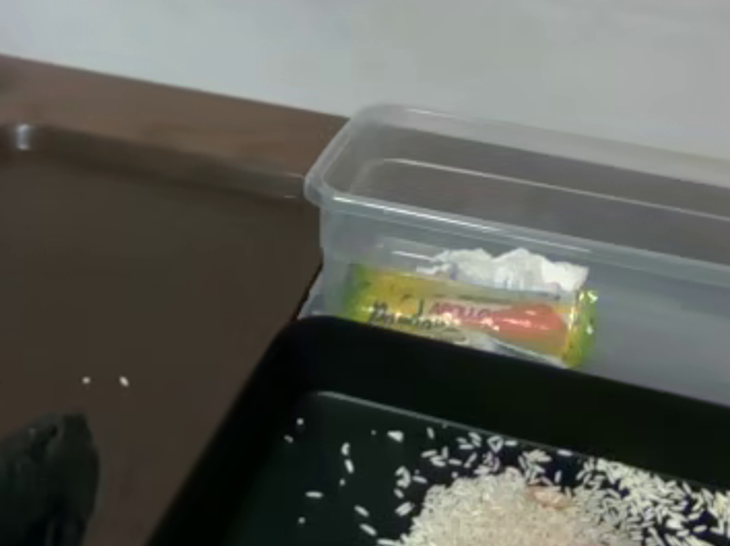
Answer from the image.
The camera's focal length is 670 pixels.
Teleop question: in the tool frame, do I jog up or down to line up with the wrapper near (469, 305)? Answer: down
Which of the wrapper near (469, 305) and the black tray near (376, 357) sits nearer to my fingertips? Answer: black tray
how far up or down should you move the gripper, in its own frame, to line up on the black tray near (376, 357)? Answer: down 4.7 inches
